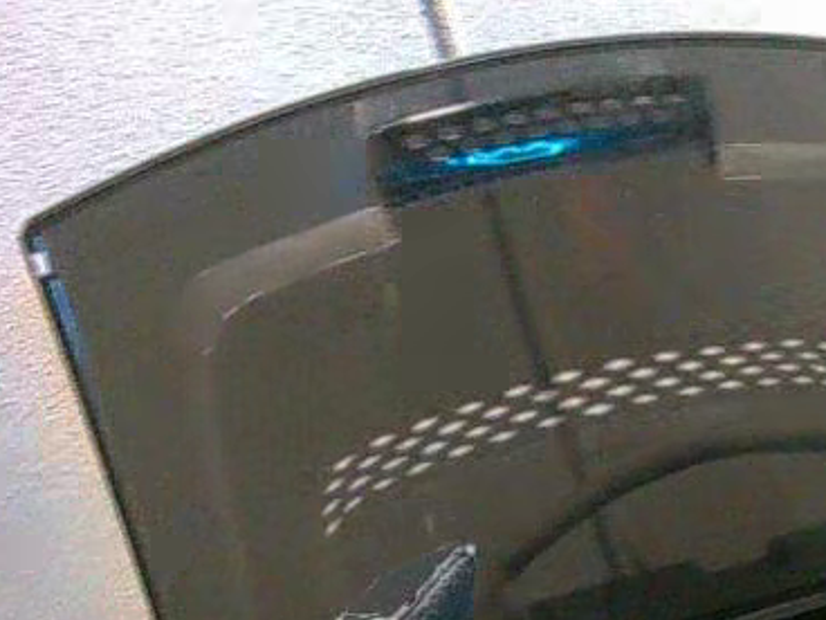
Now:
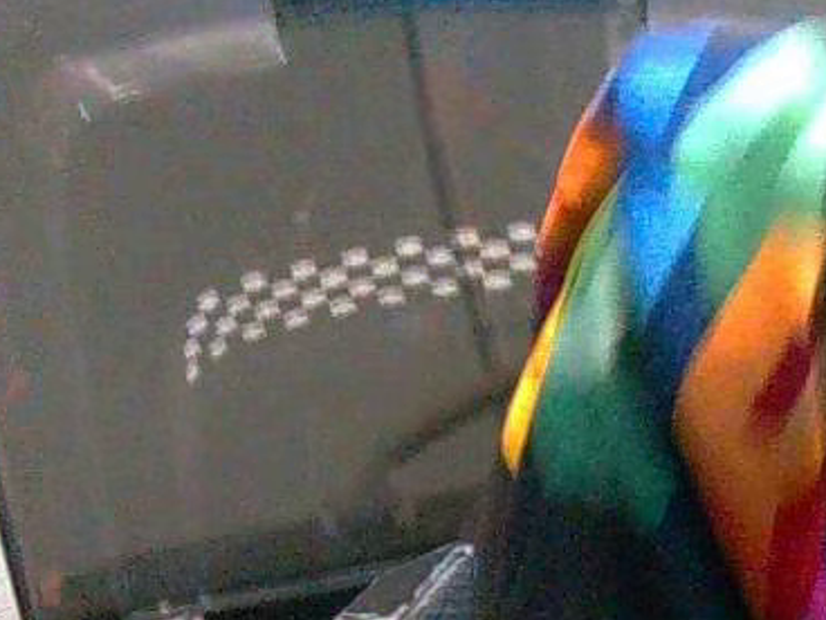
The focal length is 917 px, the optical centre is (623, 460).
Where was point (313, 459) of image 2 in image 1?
hidden
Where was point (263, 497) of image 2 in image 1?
out of view
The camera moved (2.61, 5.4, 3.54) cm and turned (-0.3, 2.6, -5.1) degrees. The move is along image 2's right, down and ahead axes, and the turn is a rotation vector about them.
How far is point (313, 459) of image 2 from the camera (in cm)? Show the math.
In image 1: hidden, so can't triangulate
Depth by eye ≈ 42.3 cm
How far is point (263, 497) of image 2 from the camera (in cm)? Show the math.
In image 1: out of view, so can't triangulate
Depth by eye ≈ 42.0 cm
